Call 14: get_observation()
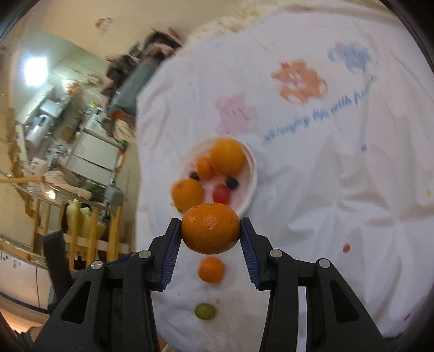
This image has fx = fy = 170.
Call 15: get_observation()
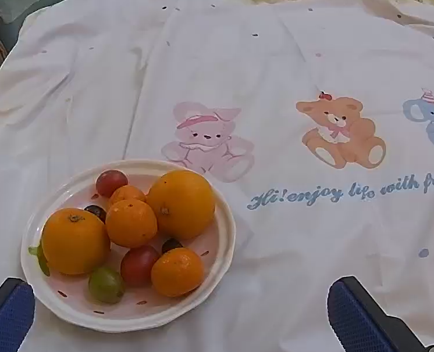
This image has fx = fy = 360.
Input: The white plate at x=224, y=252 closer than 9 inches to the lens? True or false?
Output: False
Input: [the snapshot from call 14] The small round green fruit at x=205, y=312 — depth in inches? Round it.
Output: 8
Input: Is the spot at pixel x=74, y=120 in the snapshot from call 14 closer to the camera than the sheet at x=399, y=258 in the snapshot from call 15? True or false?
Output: False
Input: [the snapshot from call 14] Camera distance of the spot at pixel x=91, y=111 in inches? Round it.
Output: 87
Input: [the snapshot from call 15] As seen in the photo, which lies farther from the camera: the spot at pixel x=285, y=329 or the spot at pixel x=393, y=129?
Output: spot at pixel x=393, y=129
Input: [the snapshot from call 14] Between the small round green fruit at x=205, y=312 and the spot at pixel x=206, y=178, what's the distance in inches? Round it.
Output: 9
